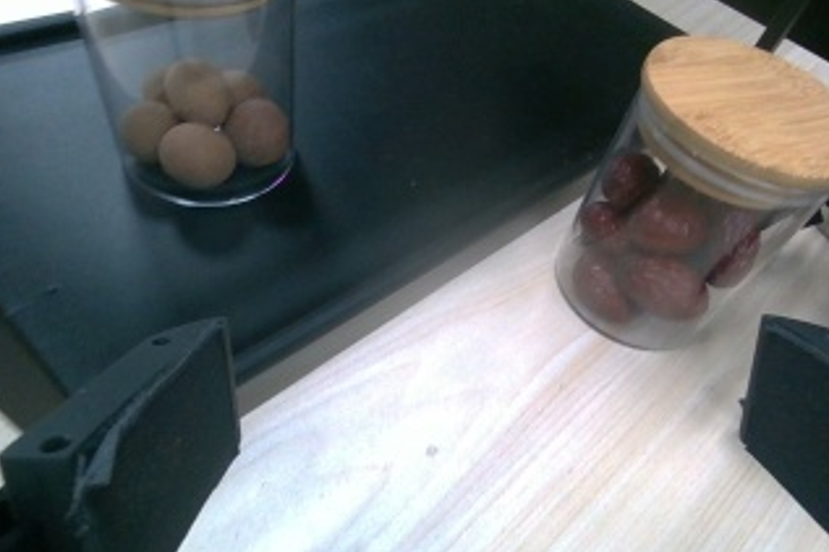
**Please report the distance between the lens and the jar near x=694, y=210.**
The distance between the lens and the jar near x=694, y=210 is 6.6in.

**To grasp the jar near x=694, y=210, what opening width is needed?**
Side to side, the width of the jar near x=694, y=210 is about 2.4in.

